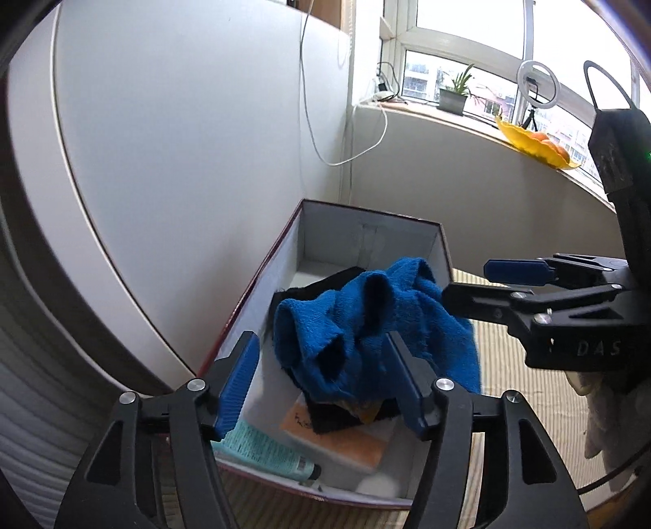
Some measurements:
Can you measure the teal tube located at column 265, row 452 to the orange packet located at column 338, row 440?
roughly 57mm

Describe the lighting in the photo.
Bright daylight comes through the windows, which look overexposed, while the rest of the scene is clearly lit.

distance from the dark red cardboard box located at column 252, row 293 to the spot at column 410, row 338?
roughly 137mm

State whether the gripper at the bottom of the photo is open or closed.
It is open.

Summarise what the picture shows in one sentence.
A gripper with blue-padded jaws is positioned over an open box holding a blue cloth, a teal tube and other items, with a second gripper on the right and a windowsill behind.

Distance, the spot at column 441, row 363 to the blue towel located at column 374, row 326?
roughly 57mm

